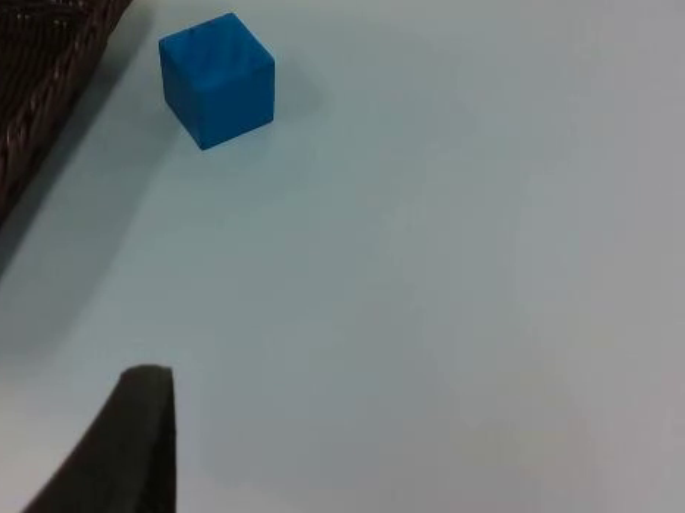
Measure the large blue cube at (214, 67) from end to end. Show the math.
Actual size ≈ 6.5 cm
Endpoints: (197, 25), (241, 133)
Size in pixels = √((241 - 197)² + (133 - 25)²) = 117 px
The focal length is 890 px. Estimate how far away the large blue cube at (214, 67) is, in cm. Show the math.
Distance from the camera = focal length · actual size / size in pixels = 890 · 6.5 / 117 = 49.4 cm
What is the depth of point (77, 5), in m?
0.554
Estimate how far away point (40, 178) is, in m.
0.499
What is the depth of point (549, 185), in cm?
48.7
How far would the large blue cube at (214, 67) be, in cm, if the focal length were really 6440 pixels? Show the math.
Distance from the camera = focal length · actual size / size in pixels = 6440 · 6.5 / 117 = 357.8 cm
